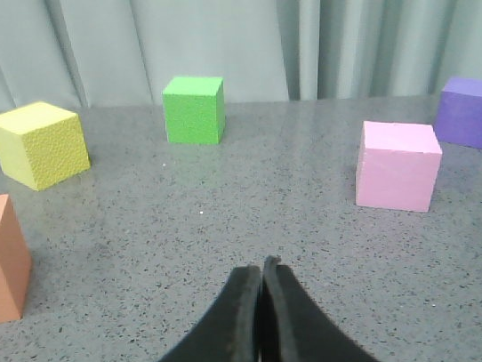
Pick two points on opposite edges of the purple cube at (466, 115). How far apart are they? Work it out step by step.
Actual size ≈ 7.8 cm
Edges: (460, 144), (475, 79)
Size in pixels = √((475 - 460)² + (144 - 79)²) = 67 px
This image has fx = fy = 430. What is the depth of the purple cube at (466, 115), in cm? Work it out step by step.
Distance from the camera = focal length × actual size / size in pixels = 430 × 7.8 / 67 = 50.1 cm
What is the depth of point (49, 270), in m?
0.325
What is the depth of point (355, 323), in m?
0.281
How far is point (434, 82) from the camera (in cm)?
68.1
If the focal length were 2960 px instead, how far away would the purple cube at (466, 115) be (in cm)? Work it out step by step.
Distance from the camera = focal length × actual size / size in pixels = 2960 × 7.8 / 67 = 344.6 cm
